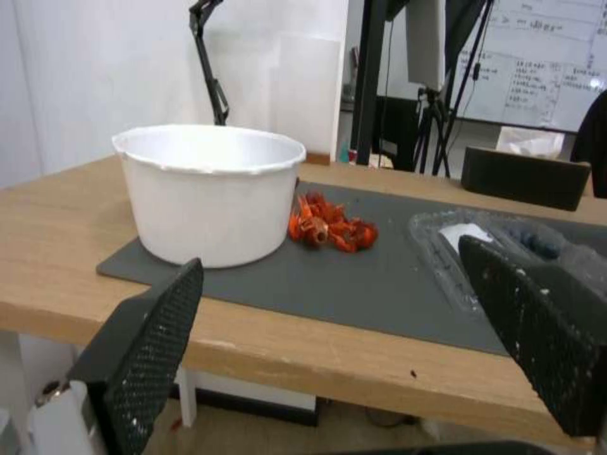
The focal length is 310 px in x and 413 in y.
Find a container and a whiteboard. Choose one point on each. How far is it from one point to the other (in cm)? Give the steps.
Container: at (212, 188), depth ≈ 29.1 cm
Whiteboard: at (542, 78), depth ≈ 208.5 cm
Gap across the image ≈ 188.4 cm
Depth gap = 208.5 − 29.1 = 179.4 cm
Total distance = √(gap across the image² + depth gap²) = √(188.4² + 179.4²) = 260.2 cm
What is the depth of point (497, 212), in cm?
60.6
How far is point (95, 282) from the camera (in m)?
0.301
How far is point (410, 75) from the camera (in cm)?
154.2
